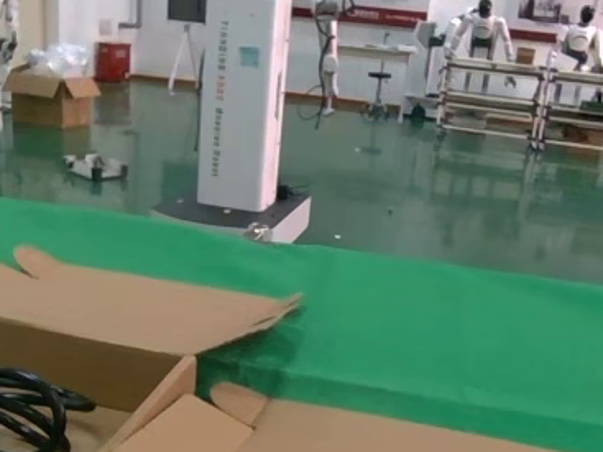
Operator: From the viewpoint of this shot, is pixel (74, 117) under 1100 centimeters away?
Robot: Yes
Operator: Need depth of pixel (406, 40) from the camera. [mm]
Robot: 6488 millimeters
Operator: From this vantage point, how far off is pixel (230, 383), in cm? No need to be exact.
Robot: 48 centimeters
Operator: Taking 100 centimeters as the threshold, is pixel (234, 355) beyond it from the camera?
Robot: No
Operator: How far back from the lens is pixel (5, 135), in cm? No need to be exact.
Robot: 479 centimeters
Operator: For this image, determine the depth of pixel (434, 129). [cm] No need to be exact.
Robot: 631 centimeters
